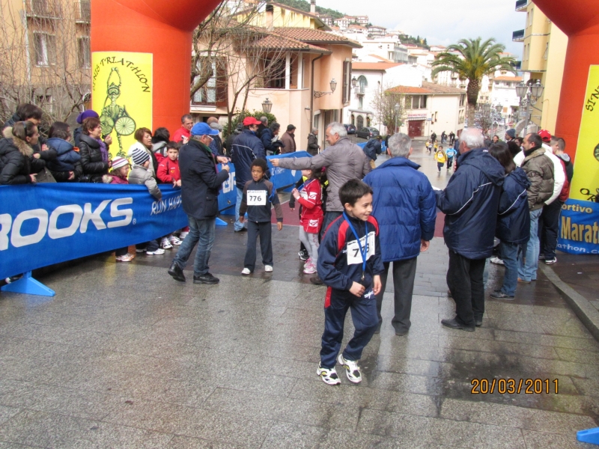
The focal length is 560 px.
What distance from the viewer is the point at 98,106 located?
29.5 ft

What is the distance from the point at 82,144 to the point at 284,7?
3783 cm

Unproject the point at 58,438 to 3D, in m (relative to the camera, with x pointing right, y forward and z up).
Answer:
(-1.50, 3.49, -1.33)

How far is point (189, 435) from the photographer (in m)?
3.57

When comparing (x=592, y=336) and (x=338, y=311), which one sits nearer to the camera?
(x=338, y=311)

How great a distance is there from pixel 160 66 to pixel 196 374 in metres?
5.91

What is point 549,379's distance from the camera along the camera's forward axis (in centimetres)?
451

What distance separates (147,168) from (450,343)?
487 centimetres

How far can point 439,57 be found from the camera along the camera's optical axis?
55094 millimetres

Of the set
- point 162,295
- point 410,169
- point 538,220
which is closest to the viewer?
point 410,169

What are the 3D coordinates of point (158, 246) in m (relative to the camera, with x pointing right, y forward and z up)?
(-2.09, 8.32, -0.33)

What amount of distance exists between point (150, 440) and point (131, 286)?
3.22m

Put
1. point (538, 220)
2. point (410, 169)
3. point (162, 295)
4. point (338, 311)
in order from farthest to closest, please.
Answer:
1. point (538, 220)
2. point (162, 295)
3. point (410, 169)
4. point (338, 311)

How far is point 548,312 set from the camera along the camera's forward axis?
20.2 ft

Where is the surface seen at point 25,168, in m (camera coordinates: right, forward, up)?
(-2.91, 5.96, 0.60)

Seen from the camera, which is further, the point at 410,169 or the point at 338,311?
the point at 410,169

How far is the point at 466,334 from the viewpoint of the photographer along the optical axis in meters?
5.43

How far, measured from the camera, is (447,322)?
563 cm

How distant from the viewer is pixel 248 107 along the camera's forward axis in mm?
34562

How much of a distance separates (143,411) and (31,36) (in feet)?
53.4

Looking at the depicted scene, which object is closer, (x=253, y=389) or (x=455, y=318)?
(x=253, y=389)

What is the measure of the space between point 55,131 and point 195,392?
14.4 feet

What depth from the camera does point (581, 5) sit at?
8.23 m
